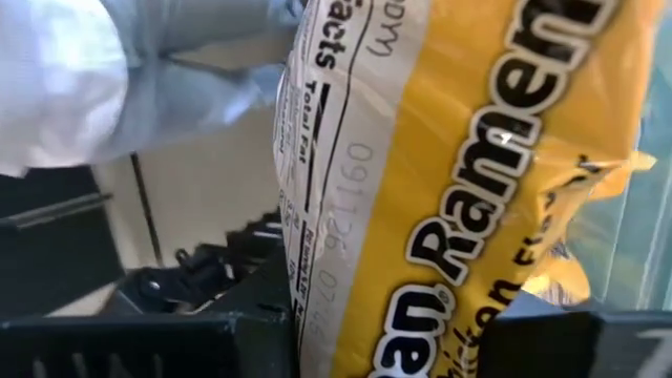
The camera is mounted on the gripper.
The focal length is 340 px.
Operator: Who's farther from the camera here, pixel (x=79, y=206) or pixel (x=457, y=196)?
Robot: Pixel (x=79, y=206)
Operator: Who's farther from the camera here, pixel (x=104, y=356) or pixel (x=356, y=326)?
Robot: Pixel (x=356, y=326)
Operator: Who's farther from the camera here, pixel (x=522, y=114) or pixel (x=68, y=288)?
Robot: Pixel (x=68, y=288)
Operator: distance pixel (x=653, y=156) and pixel (x=522, y=114)
Measure in centimetres.
Robot: 30.7 centimetres
